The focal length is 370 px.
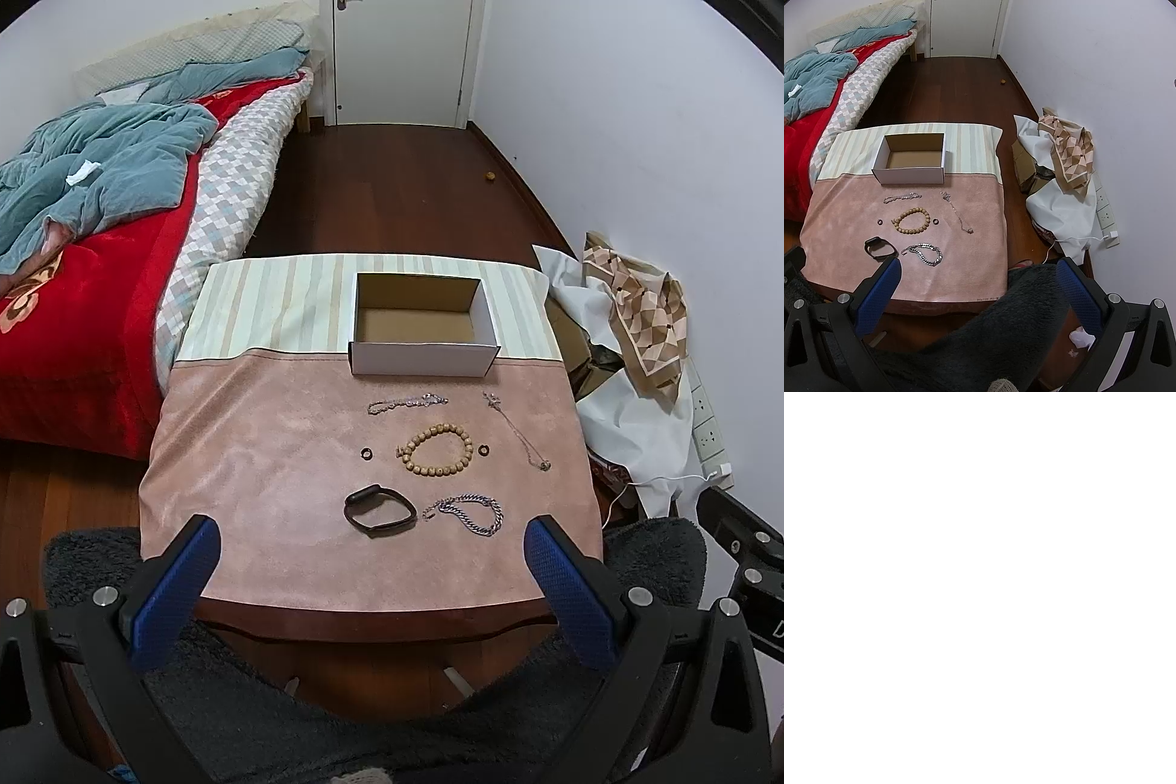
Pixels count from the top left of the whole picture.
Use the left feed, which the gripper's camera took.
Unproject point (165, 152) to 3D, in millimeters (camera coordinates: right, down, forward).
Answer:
(-509, -565, 599)

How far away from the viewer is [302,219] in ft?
4.514

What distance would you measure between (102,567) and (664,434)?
1.123 metres

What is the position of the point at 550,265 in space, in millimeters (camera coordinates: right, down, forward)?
(499, -401, 1044)

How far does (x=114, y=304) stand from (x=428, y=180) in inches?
62.38

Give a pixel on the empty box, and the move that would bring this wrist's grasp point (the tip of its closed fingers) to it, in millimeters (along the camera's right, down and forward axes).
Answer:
[423,326], offset (54, -136, 403)

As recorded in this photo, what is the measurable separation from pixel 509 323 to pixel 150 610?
22.48 inches

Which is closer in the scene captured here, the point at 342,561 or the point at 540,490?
the point at 342,561

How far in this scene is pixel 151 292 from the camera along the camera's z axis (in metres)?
0.472

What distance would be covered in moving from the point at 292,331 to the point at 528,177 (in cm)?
161.3

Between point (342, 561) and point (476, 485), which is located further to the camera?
point (476, 485)

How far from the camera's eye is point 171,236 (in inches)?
21.62

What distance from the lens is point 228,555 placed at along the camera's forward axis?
1.165ft

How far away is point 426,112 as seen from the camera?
6.398ft

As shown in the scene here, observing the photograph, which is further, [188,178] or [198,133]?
[198,133]

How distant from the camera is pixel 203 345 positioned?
491mm

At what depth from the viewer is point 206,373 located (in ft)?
1.534

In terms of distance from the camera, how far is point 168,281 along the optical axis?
0.504 meters
